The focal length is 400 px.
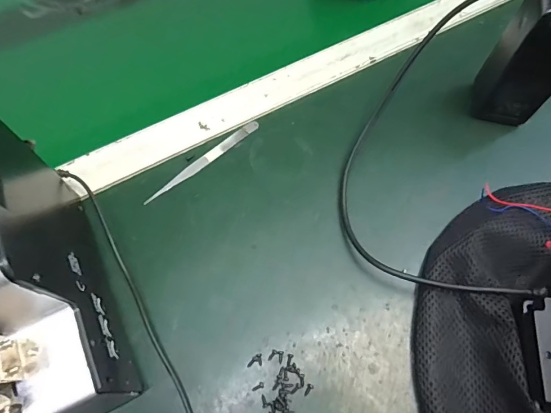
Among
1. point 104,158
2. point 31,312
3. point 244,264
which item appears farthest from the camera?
point 104,158

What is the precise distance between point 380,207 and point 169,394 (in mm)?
230

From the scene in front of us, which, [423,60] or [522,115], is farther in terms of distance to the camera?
[423,60]

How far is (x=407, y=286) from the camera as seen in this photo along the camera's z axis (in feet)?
1.097

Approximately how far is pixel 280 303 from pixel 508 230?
19.6 cm

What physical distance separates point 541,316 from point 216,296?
243 mm

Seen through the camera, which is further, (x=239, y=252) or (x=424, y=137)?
(x=424, y=137)

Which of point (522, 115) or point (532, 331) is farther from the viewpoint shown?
point (522, 115)

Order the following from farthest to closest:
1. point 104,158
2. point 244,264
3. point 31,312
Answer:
point 104,158 > point 244,264 > point 31,312

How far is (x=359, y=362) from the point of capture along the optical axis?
312 millimetres

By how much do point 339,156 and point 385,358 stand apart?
0.184m

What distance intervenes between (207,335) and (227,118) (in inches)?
8.01

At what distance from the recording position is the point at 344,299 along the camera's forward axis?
0.332 metres

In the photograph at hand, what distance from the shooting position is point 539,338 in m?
0.269

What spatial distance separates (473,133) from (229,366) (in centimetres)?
32.0

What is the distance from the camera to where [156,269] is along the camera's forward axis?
33.6 cm

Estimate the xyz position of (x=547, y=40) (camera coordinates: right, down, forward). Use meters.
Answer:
(0.213, -0.130, 0.300)

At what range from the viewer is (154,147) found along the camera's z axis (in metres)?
0.386

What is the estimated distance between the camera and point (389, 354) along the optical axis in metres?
0.314

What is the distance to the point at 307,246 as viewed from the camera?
1.147ft

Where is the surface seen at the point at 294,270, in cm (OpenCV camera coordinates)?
(1.6, 5.4, 34.1)

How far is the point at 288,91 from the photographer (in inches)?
16.22

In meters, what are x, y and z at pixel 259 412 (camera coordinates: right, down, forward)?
(-0.011, 0.151, 0.297)
